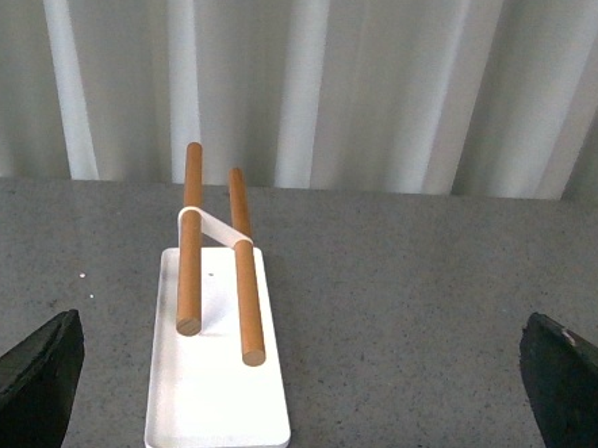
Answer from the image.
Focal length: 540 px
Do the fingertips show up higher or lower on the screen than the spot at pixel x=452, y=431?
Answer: The fingertips are higher in the photo.
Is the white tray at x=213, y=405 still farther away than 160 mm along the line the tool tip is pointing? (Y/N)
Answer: Y.
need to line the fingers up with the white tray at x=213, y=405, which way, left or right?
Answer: Pretty sure it's left.
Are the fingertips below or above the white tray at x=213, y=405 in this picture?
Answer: In the picture, the fingertips are above the white tray at x=213, y=405.
